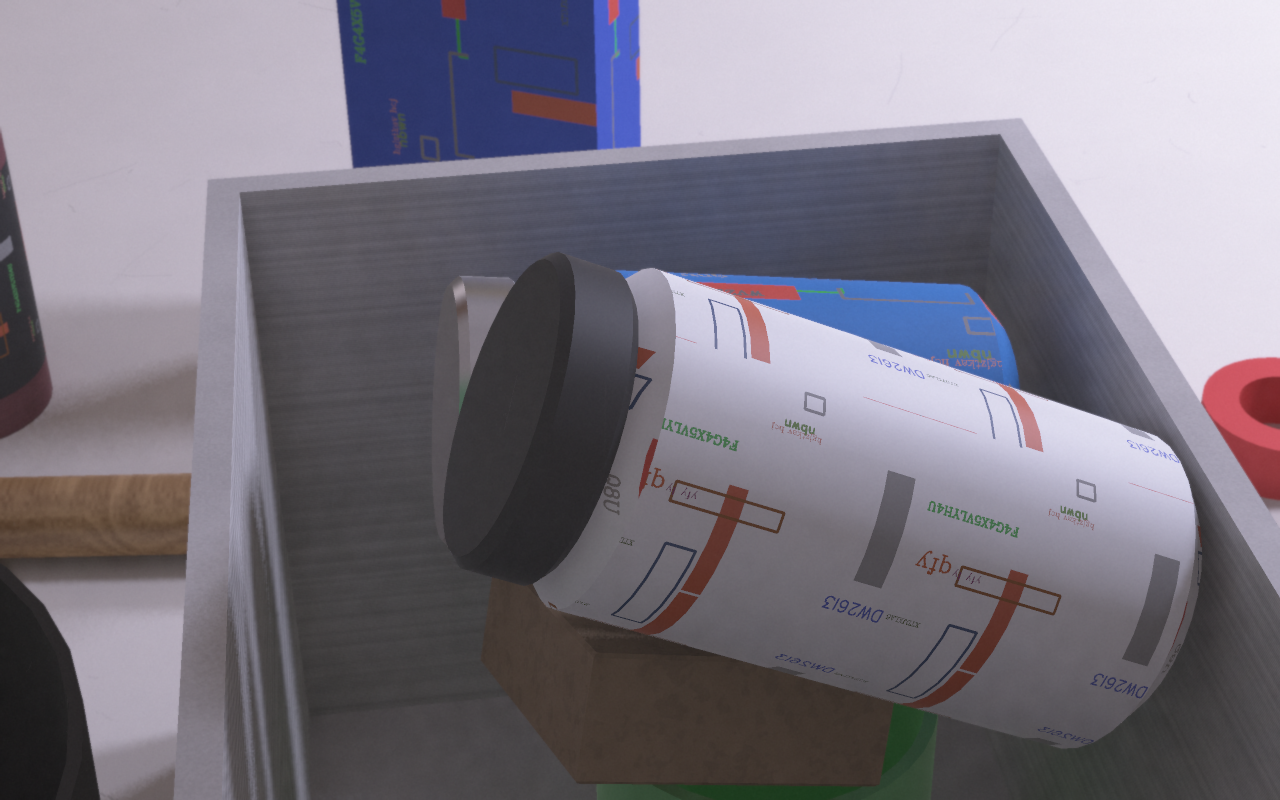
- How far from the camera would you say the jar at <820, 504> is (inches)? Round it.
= 15
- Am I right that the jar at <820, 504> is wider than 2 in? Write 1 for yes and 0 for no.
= 1
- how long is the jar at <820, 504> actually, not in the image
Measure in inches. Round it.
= 6
